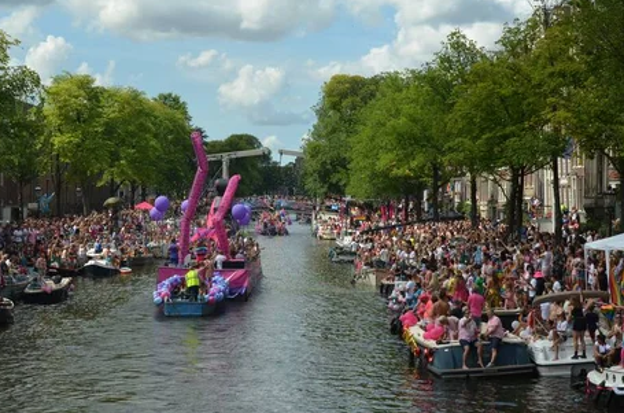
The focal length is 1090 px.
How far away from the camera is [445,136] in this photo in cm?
6594

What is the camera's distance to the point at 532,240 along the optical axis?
52.0 meters

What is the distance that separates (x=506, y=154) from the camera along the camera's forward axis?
51.6 meters

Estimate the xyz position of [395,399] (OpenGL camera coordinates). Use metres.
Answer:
(1.92, -4.44, -24.98)

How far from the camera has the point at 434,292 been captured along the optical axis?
34.3 metres

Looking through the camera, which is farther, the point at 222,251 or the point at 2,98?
the point at 2,98

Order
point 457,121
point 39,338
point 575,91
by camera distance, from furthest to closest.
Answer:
point 457,121, point 575,91, point 39,338

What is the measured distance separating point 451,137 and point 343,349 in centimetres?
3260

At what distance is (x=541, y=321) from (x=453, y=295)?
474 cm

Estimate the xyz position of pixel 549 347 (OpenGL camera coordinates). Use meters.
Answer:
(5.88, -3.50, -26.96)

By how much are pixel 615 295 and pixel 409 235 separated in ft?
133

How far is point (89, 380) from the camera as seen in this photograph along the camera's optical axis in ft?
90.0

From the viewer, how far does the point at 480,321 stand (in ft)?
94.4

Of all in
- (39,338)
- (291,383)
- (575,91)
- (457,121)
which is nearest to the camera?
(291,383)

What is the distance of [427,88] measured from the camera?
71.4 meters

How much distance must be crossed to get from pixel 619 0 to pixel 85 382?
18.6m

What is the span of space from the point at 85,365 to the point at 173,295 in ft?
37.3

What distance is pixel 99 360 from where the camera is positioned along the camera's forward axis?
101 ft

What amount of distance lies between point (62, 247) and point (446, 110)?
2490 cm

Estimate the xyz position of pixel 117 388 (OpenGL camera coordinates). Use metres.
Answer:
(-4.70, -4.40, -26.25)

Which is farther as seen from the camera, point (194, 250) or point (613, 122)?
point (194, 250)

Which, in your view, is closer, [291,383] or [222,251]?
[291,383]

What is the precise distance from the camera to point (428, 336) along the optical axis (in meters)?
28.5
